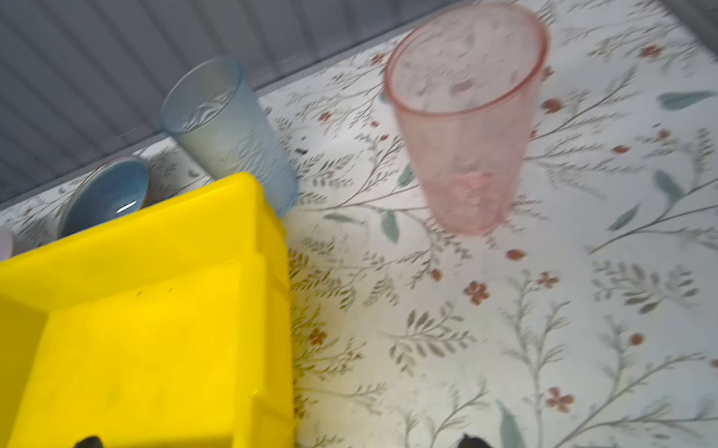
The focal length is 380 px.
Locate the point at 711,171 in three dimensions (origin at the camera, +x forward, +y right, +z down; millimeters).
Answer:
(308, 231, -31)

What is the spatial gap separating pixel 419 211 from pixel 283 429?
20.5cm

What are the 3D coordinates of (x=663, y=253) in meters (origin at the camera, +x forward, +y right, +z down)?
(0.288, 0.191, 0.019)

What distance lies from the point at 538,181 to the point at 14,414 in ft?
1.860

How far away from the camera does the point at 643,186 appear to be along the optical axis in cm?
31.4

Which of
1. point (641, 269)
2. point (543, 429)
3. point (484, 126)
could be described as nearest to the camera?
point (484, 126)

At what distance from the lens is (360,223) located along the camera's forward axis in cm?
36.2

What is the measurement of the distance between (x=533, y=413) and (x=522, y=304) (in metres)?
0.068

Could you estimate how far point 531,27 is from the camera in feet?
0.744

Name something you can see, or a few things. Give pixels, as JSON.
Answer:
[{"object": "pink tumbler", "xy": [463, 113]}]

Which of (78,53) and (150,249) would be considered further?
(78,53)

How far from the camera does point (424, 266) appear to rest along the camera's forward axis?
1.066 ft

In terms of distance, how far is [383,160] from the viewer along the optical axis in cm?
39.4

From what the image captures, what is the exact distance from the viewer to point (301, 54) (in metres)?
0.524

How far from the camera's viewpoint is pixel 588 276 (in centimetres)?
29.1

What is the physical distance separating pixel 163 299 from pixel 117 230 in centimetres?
9.4

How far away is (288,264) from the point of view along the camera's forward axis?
0.349 m

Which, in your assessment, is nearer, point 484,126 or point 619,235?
point 484,126
